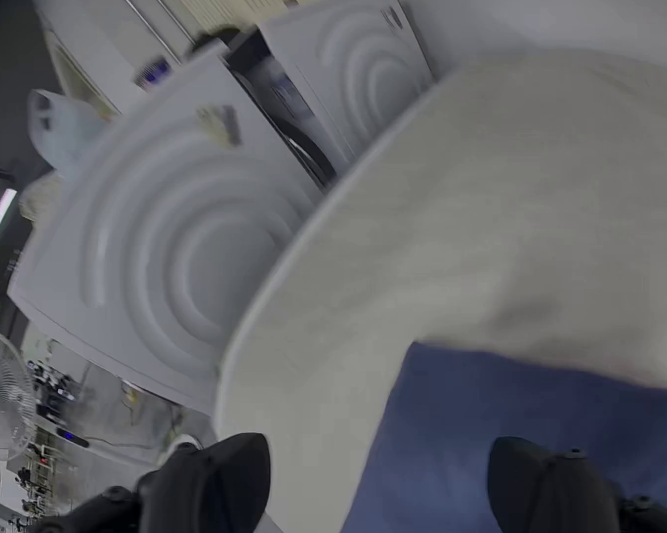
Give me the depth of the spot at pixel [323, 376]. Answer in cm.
25.8 centimeters

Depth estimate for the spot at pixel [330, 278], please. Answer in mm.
332 millimeters

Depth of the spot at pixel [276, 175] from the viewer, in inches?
22.6 inches

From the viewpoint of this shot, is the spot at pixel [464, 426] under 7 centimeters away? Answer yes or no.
no

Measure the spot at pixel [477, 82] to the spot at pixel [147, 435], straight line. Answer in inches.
98.0 inches

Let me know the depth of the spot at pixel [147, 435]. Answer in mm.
1506 millimeters

